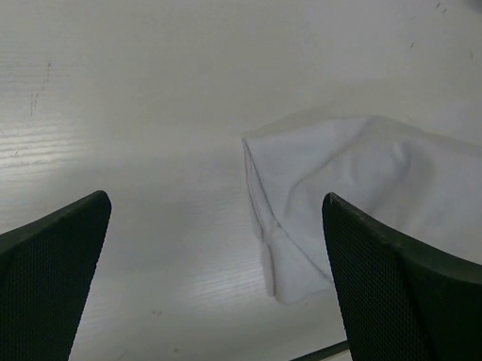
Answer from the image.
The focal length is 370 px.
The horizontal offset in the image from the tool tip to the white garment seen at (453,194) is 11.7 inches right.
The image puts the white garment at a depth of 18.8 inches.
